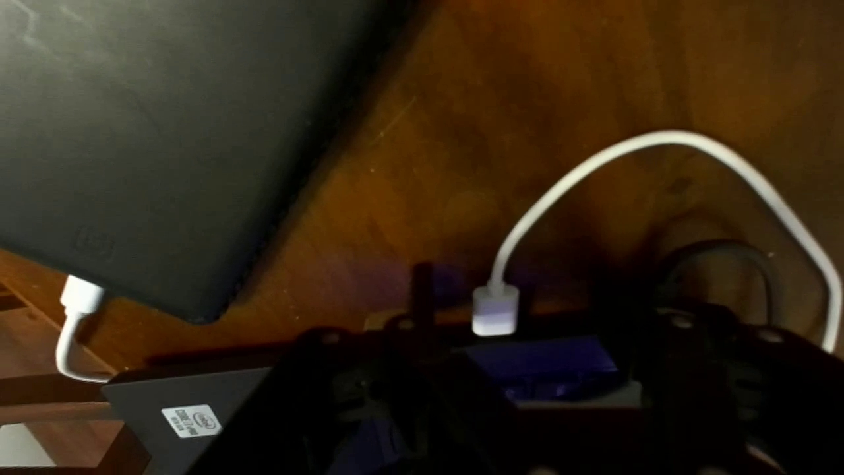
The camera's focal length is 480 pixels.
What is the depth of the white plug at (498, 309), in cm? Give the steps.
Physical size ≈ 1.5 cm
Endpoints: (473, 308), (518, 310)
Size in the image = sqrt((518 - 473)^2 + (310 - 308)^2) = 45 px
Depth = focal length * physical size / size in the image = 480 * 1.5 / 45 = 16.0 cm
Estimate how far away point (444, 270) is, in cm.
15.9
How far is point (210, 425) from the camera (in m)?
0.179
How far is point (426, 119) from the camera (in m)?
0.131
